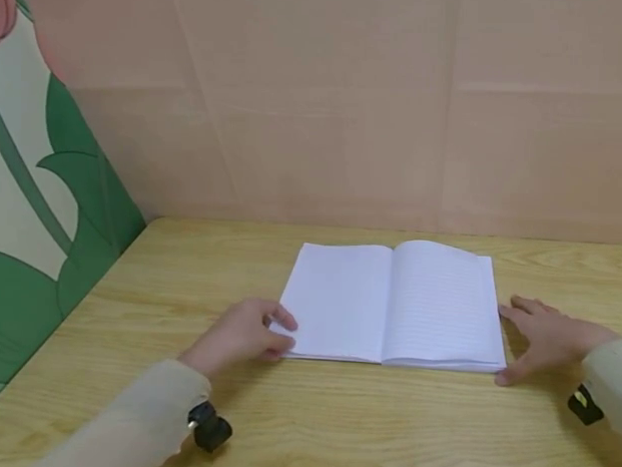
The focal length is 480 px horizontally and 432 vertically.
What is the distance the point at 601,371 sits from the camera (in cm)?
40.7

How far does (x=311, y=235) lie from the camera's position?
0.767 m

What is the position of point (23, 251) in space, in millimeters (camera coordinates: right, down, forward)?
(-329, 20, 612)

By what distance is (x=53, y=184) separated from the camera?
64.2 cm

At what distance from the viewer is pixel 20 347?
0.620m

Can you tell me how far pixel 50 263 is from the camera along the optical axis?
654 mm

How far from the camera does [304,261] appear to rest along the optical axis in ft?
2.338

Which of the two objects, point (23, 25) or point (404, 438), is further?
point (23, 25)

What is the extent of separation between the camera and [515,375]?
0.516 m

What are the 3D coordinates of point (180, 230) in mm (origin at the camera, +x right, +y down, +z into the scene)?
(-210, -7, 821)

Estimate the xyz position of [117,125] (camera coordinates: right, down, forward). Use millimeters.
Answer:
(-268, -170, 705)

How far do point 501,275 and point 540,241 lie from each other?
0.400ft

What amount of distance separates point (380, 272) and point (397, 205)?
121 millimetres

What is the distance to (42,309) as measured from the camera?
0.645 metres

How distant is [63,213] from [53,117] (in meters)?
0.135

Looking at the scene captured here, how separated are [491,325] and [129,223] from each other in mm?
585

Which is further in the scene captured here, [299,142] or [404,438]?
[299,142]

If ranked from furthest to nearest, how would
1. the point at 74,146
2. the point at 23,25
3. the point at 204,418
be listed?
the point at 74,146 > the point at 23,25 > the point at 204,418

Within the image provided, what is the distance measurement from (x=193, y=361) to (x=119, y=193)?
0.418 meters

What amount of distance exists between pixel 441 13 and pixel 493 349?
437 mm

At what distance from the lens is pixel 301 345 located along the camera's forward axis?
1.938 feet

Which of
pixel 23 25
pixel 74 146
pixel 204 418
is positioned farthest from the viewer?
pixel 74 146
